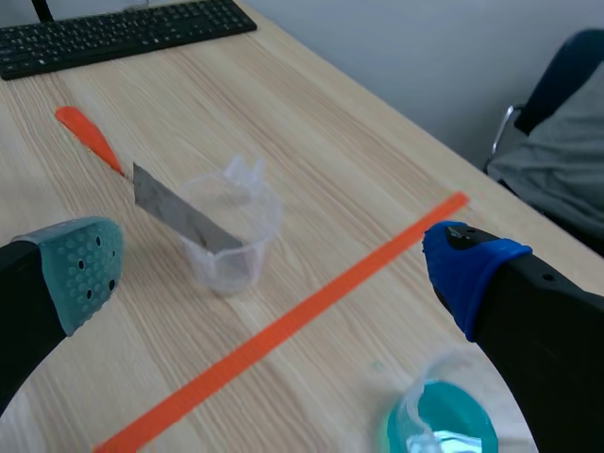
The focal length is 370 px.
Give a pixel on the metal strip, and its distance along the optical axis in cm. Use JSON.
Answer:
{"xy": [156, 193], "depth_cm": 28.6}

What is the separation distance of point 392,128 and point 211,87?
0.280 metres

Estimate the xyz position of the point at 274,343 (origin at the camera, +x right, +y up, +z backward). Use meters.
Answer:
(-0.031, -0.108, -0.334)

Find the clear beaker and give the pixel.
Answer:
(237,269)

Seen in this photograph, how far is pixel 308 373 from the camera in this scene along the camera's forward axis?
1.058 feet

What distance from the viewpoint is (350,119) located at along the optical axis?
557 mm

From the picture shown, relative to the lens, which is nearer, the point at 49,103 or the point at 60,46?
the point at 49,103

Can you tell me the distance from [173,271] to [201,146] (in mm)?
186

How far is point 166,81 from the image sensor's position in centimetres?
55.3

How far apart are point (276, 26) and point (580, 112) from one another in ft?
1.892

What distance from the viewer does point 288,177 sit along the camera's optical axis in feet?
1.524

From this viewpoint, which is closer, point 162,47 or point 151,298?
point 151,298

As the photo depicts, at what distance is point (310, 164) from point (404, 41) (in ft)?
1.671

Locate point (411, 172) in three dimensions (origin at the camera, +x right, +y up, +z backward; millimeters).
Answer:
(140, 71, -501)

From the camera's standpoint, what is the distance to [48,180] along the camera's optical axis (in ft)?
1.353

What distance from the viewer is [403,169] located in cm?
50.3

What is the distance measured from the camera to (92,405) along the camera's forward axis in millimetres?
286

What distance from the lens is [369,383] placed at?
323 millimetres
